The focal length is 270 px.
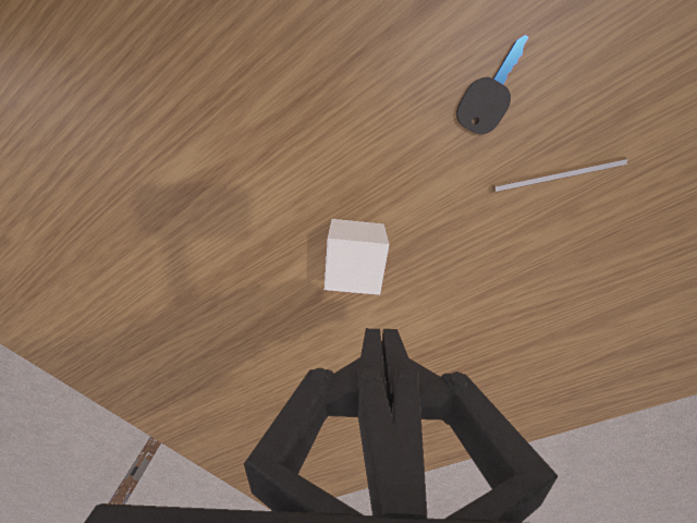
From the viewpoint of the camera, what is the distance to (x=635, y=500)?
1.75 meters

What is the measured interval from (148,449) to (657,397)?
1545 mm

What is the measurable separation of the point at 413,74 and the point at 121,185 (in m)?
0.19

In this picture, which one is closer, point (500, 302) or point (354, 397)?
point (354, 397)

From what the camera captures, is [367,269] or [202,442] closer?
[367,269]

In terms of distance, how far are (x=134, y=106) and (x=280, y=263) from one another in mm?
123

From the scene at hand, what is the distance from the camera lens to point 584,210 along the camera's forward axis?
178mm

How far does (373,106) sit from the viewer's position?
0.15 metres

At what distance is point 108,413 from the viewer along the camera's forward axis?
4.698 feet

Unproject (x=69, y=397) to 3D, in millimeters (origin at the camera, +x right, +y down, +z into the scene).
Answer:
(-1398, 679, 1375)

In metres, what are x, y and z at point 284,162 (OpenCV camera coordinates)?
(-0.039, -0.060, 0.168)

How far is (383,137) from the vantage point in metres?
0.16

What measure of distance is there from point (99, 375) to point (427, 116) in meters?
0.36

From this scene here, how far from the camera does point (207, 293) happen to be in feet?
0.70

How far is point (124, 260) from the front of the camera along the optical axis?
0.20 m

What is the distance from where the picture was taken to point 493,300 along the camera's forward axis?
21.2 centimetres

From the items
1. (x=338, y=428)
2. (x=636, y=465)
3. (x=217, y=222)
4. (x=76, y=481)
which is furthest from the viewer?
(x=76, y=481)
